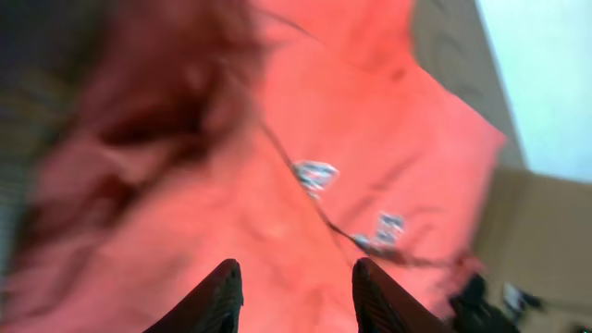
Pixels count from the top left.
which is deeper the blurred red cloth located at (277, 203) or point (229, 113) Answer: The blurred red cloth located at (277, 203)
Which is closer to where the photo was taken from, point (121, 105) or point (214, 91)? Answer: Point (121, 105)
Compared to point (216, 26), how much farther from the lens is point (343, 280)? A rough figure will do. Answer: Roughly 15 centimetres
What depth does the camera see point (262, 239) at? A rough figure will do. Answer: Roughly 22 centimetres
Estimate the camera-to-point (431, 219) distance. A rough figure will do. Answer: Roughly 44 centimetres
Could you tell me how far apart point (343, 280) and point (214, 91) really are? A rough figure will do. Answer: Roughly 23 centimetres
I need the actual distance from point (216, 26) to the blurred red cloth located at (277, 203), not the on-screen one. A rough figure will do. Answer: Roughly 12 centimetres
